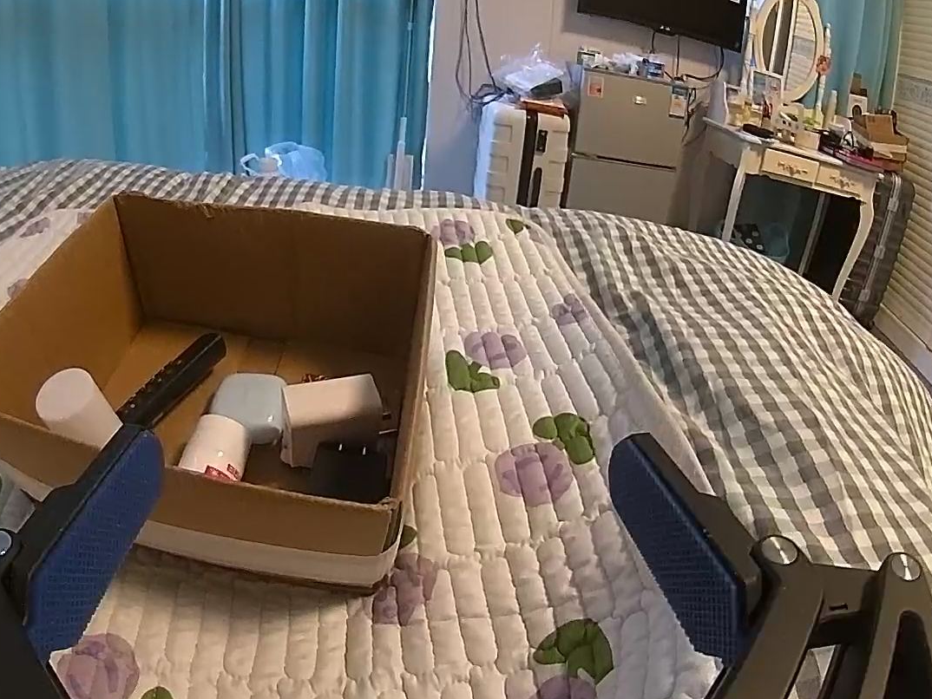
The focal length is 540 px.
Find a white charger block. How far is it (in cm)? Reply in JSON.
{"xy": [319, 412], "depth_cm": 27.5}
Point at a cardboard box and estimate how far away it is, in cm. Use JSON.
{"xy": [300, 290], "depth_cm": 36.3}
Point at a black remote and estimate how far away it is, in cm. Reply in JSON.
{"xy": [174, 381], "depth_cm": 32.3}
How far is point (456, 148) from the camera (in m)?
2.181
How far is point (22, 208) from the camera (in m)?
0.497
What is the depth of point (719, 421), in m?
0.259
